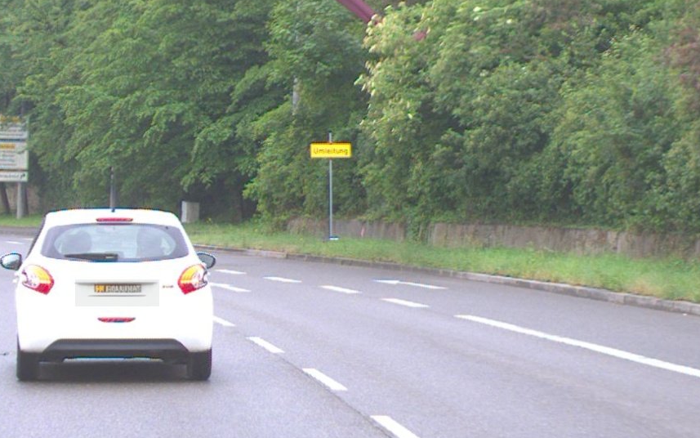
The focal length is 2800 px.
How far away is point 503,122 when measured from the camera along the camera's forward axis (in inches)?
2265

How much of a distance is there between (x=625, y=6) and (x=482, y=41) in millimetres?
3011

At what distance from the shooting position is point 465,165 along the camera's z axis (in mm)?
57172

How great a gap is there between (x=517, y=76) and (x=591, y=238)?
4.20m

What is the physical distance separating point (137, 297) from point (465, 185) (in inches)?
1678

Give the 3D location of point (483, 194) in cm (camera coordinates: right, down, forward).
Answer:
(307, -56, 6449)

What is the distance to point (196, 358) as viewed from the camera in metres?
23.2

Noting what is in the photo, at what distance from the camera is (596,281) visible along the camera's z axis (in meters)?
46.2

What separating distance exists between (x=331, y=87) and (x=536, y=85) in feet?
82.4

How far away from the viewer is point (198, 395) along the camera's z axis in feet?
73.8

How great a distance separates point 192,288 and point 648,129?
25858mm

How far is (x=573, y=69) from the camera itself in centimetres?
5524

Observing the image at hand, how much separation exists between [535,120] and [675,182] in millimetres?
6981

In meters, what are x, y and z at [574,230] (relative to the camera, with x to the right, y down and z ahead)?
(4.49, 0.22, 56.15)

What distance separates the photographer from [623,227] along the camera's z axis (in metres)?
52.7

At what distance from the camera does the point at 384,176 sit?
75.3 metres

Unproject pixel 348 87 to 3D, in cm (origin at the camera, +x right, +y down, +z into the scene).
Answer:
(-5, -371, 7964)

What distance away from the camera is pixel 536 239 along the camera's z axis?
5917 cm
